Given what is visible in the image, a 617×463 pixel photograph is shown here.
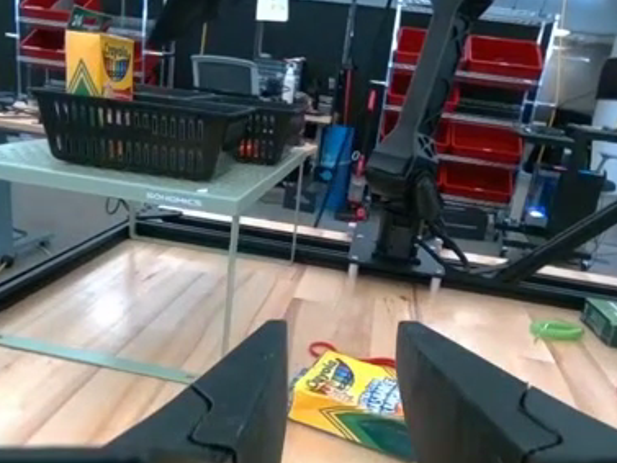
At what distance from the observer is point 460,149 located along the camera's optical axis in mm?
3813

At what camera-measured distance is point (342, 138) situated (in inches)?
143.37

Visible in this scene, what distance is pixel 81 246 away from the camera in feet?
2.030

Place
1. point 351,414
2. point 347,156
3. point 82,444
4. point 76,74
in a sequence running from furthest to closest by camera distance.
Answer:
point 347,156
point 76,74
point 351,414
point 82,444

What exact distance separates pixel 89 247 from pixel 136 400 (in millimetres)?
303

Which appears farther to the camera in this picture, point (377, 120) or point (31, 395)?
point (377, 120)

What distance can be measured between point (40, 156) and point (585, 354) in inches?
21.82

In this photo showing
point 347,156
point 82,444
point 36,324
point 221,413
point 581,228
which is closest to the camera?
point 221,413

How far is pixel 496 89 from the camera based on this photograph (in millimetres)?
3823

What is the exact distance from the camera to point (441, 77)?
657 mm

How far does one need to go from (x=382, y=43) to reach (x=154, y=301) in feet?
11.987

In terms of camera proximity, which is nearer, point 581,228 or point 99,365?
point 99,365

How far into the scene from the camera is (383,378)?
408mm

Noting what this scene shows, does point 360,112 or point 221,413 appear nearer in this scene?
point 221,413

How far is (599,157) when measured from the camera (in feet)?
12.226

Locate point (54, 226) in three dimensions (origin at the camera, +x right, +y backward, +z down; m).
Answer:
(-1.405, -2.897, -0.026)

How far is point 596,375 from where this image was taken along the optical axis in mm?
511

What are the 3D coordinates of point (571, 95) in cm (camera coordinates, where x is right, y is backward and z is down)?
(184.4, -378.5, -94.9)

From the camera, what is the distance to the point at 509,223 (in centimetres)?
364.3

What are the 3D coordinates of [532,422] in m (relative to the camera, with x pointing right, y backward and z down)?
(0.027, -0.064, 0.023)

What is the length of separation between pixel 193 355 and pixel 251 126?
21.4cm

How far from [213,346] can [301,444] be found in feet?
0.485

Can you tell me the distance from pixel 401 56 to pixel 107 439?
384.4cm
